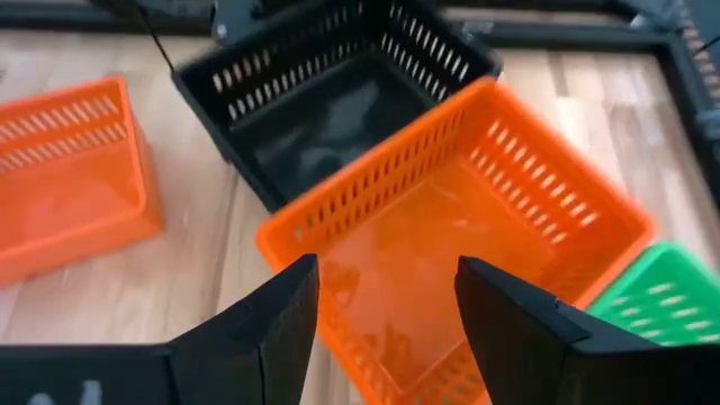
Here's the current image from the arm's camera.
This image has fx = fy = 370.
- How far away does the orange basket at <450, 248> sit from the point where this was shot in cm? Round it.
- 27 cm
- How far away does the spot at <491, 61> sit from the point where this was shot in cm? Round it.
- 23 cm
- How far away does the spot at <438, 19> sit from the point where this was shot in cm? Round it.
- 25 cm
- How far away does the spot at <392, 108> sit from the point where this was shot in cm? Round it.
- 31 cm
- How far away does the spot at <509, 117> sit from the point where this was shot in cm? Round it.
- 24 cm
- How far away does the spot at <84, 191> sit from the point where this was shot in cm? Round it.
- 29 cm
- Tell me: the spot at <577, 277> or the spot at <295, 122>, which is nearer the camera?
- the spot at <577, 277>
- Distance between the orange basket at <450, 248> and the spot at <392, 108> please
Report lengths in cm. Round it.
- 13 cm
